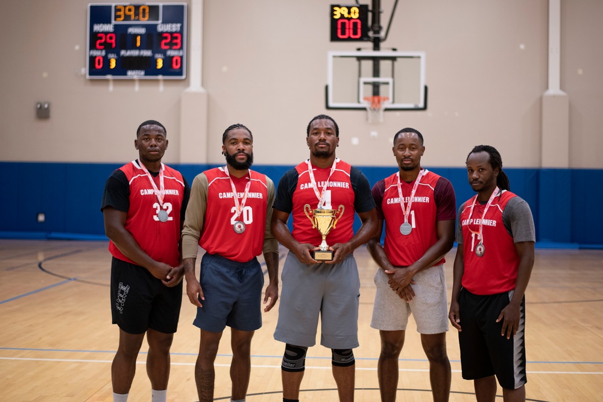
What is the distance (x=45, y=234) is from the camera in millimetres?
13766

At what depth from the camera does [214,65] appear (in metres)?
13.5

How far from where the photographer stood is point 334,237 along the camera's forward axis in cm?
328

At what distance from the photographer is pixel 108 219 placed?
328cm

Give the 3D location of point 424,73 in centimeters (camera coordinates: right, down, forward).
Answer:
(278, -287, 1286)

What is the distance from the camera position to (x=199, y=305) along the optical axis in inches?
129

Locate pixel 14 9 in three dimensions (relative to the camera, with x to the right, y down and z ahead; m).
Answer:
(-6.95, -4.63, 13.80)

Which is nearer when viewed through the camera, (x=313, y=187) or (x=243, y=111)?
(x=313, y=187)

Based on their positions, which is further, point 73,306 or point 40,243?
point 40,243

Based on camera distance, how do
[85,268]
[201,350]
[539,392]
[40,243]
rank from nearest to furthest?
[201,350] → [539,392] → [85,268] → [40,243]

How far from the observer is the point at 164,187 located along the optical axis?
343 cm

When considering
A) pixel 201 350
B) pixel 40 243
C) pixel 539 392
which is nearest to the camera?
pixel 201 350

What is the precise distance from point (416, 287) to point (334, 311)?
538 millimetres

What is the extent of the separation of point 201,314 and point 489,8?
39.7ft

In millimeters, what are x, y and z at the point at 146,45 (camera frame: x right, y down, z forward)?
(-3642, -3649, 13359)

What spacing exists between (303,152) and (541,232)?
5.78m

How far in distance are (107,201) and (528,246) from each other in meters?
2.33

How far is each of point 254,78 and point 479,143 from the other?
536 centimetres

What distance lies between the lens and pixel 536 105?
13.0 metres

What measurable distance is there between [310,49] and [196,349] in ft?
31.8

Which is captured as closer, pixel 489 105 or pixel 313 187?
pixel 313 187

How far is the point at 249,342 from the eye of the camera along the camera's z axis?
11.0 ft

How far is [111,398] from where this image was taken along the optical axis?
12.4 feet
